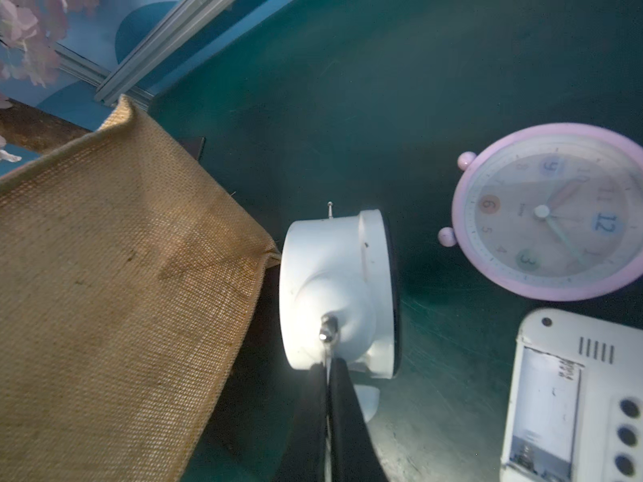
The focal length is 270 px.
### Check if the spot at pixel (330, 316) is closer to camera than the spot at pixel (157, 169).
Yes.

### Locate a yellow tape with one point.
This image doesn't seem to have a yellow tape in it.

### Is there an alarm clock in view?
Yes.

